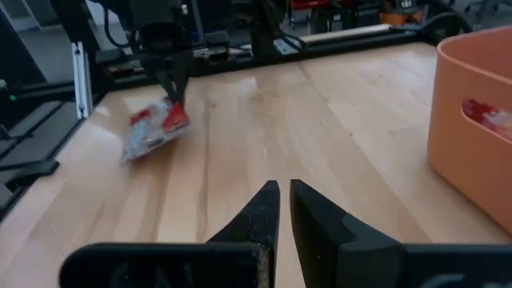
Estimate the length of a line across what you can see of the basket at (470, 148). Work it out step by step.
Actual size ~ 14.9 cm
Edge pixels: (469, 34), (469, 198)
Size in the image = 198 - 34 = 164 px
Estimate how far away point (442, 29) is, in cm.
56.3
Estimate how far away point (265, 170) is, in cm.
29.9
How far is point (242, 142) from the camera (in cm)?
34.7
